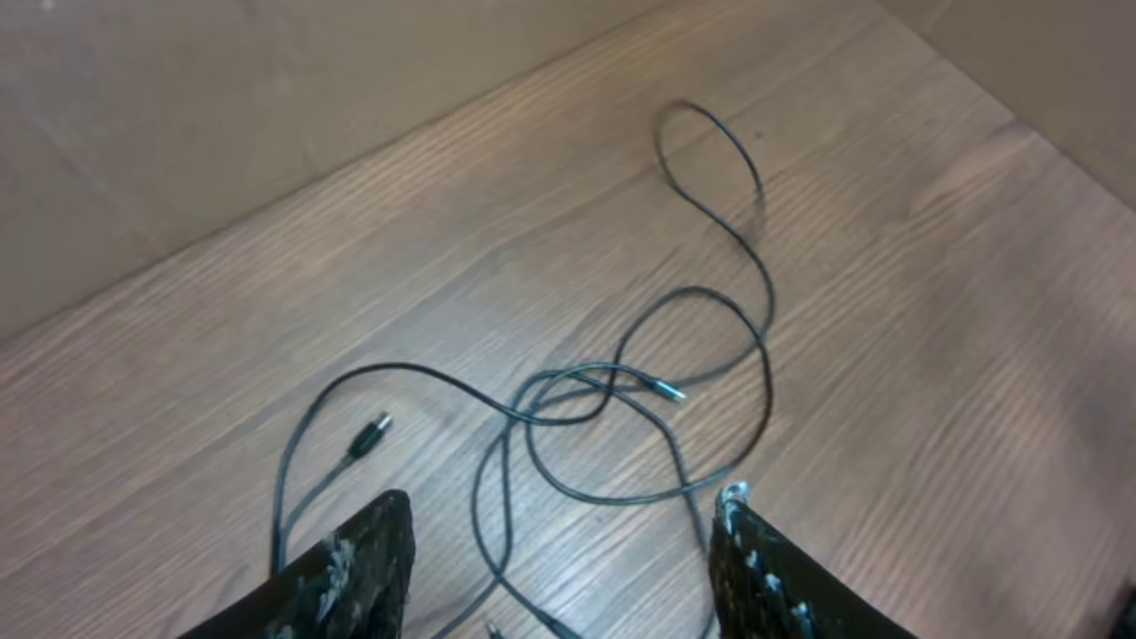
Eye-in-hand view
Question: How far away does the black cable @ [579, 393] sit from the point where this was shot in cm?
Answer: 49.4 centimeters

